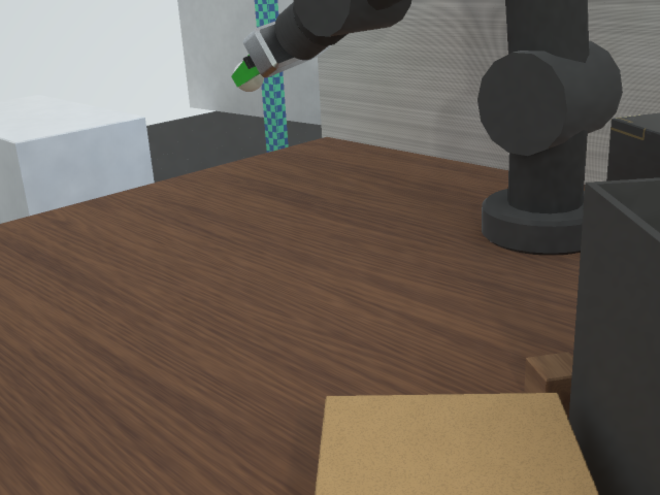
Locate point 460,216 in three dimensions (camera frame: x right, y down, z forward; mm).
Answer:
(147, -35, 872)

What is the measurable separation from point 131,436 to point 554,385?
0.271m

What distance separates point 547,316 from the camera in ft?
2.067

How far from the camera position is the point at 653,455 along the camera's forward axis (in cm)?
33.1

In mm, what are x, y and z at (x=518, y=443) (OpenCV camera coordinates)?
(92, 96, 381)

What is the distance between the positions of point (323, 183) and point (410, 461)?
679 mm

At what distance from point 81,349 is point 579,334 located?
0.389 metres

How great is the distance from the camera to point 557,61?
0.698m

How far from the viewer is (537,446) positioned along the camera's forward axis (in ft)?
1.241

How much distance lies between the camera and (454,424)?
0.399 m

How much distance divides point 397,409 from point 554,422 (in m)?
0.081

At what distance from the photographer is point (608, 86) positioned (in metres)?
0.736

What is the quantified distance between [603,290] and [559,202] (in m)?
0.393

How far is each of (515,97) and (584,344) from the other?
36.7cm

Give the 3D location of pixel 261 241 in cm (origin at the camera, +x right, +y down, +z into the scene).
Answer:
(-7.3, -0.6, 82.7)

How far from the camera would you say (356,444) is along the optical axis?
1.269 feet

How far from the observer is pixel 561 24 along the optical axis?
2.295 feet

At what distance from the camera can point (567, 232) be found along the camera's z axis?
29.02 inches
